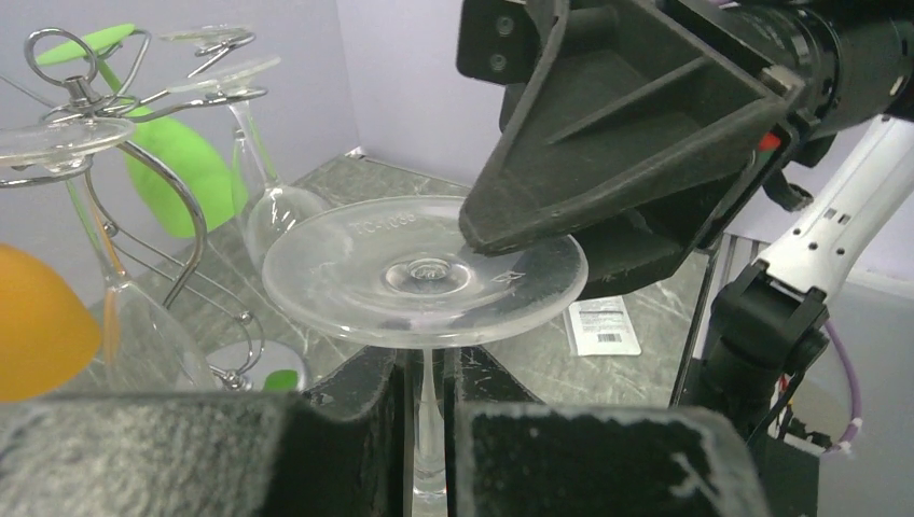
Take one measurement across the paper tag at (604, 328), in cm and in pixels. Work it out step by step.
Actual size ≈ 8.0 cm
Edge pixels: (567, 334), (631, 325)
Apparent size = √((631 − 567)² + (334 − 325)²) = 65 px
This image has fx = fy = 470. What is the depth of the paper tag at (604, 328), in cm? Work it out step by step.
Distance = focal length × actual size / apparent size = 470 × 8.0 / 65 = 57.8 cm
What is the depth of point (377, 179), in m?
0.867
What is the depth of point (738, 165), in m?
0.116
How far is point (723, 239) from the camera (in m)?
0.695
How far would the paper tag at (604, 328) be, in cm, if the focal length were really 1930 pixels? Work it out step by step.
Distance = focal length × actual size / apparent size = 1930 × 8.0 / 65 = 237.5 cm
